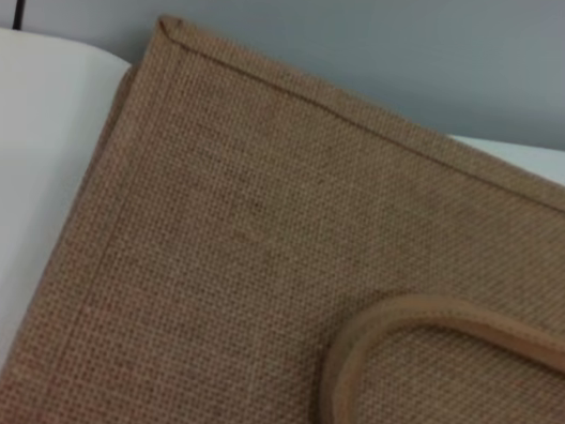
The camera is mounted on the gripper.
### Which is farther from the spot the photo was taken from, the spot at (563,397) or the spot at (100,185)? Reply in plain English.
I'd go with the spot at (563,397).

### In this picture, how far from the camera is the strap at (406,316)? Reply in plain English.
Depth: 9.4 inches.

